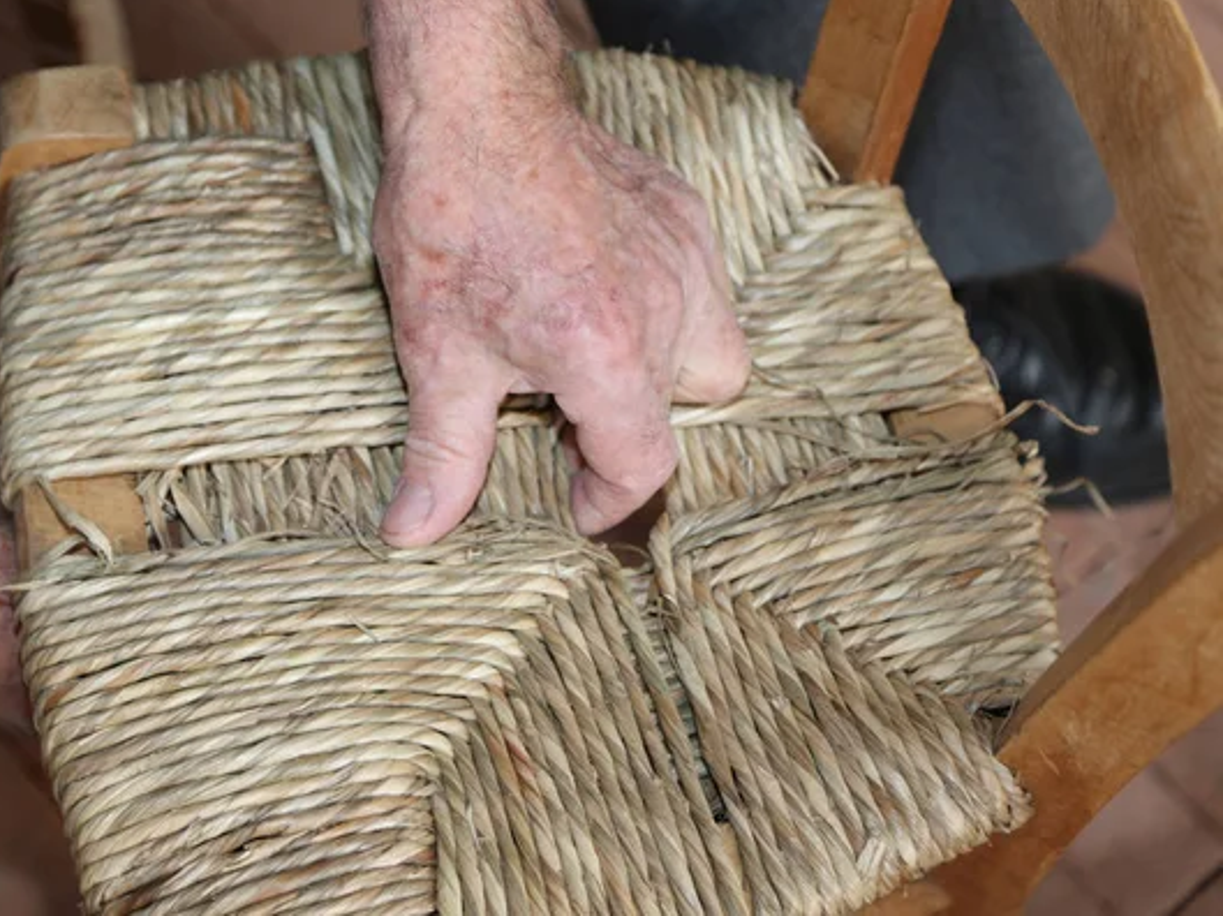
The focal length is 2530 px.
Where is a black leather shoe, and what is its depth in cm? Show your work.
Location: (1076, 378)
Edge pixels: (1016, 276), (1150, 496)
Span in pixels = √((1150 − 1016)² + (496 − 276)²) = 258 px
Physical span ≈ 12.0 cm
Distance from the camera = focal length × physical span ÷ span in pixels = 2530 × 12.0 ÷ 258 = 117.7 cm
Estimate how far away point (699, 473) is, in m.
0.80
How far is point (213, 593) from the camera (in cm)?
74.3
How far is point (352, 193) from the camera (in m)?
0.83
